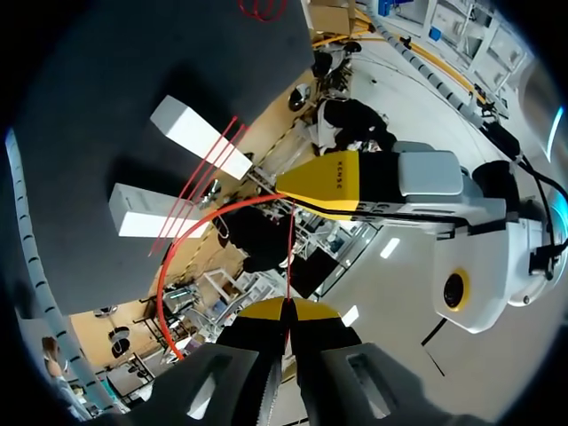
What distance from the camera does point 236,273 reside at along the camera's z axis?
4.550 meters

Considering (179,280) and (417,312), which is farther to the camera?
(179,280)

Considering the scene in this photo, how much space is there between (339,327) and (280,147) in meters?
2.423

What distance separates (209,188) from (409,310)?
2.770 m

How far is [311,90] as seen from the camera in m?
1.849

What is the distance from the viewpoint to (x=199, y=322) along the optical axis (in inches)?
90.33

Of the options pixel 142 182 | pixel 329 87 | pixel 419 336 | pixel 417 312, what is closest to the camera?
pixel 142 182

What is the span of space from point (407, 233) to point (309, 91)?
3624 mm

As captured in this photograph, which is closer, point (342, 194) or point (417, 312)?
point (342, 194)

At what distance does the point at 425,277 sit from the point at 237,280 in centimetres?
426.5

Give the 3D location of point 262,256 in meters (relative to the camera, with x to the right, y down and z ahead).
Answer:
(-0.220, 0.322, 1.522)

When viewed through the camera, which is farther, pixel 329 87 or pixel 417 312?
pixel 329 87

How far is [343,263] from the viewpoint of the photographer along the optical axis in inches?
230.19

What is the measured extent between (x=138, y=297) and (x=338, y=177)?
2.920 feet

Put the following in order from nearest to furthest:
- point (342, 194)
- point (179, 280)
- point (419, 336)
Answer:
point (342, 194) → point (419, 336) → point (179, 280)

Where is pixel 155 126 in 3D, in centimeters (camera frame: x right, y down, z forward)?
(-28.0, -19.1, 28.5)

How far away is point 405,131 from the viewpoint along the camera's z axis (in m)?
2.455

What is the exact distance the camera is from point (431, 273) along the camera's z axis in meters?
1.918

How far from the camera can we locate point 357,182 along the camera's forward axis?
8.0 cm

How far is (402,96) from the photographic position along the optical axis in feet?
5.916

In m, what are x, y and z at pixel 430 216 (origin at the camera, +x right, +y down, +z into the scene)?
(0.086, -0.001, 0.089)

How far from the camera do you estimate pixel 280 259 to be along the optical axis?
1556 millimetres

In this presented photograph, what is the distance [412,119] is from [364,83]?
2.921 ft
